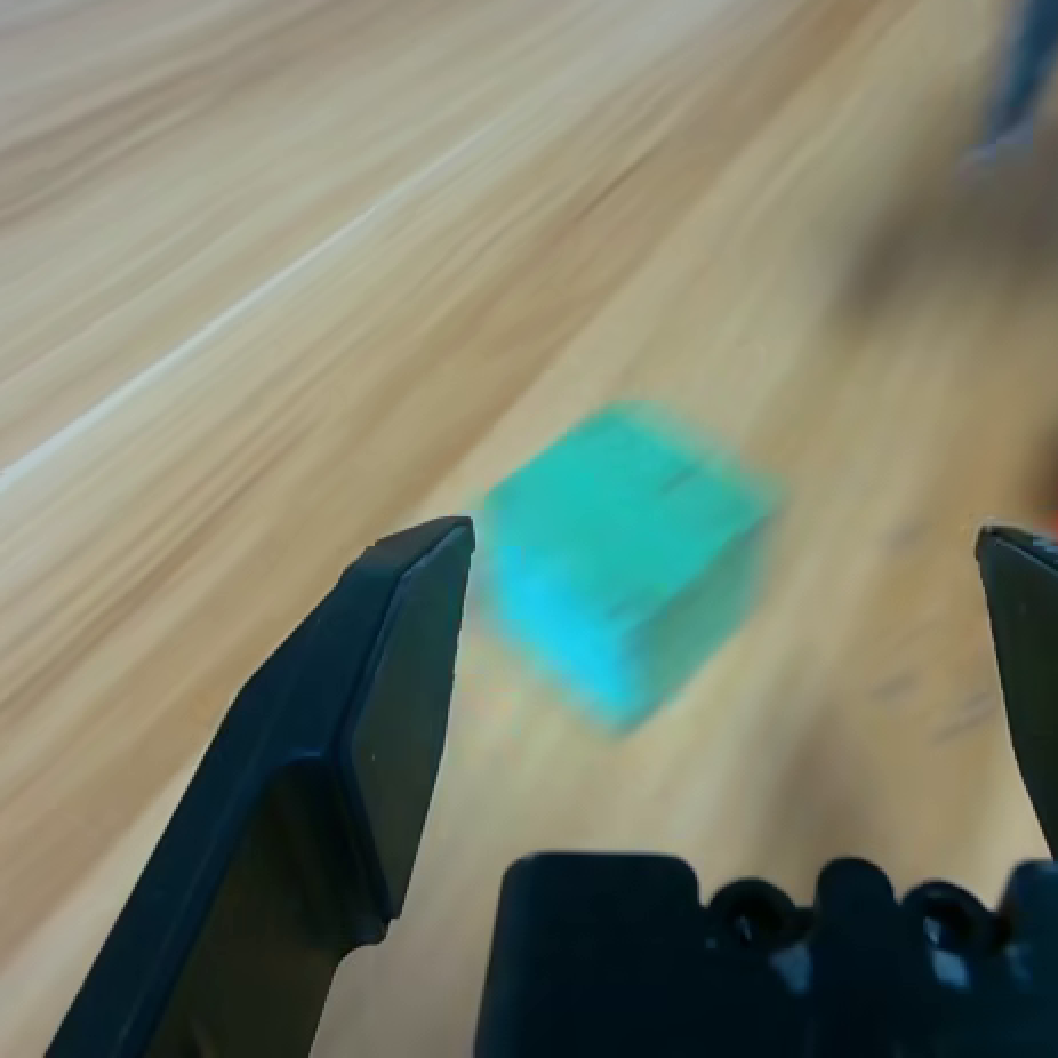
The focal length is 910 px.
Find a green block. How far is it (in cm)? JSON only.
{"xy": [624, 560], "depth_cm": 15.5}
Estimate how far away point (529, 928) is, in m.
0.061
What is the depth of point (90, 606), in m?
0.186
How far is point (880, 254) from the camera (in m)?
0.297
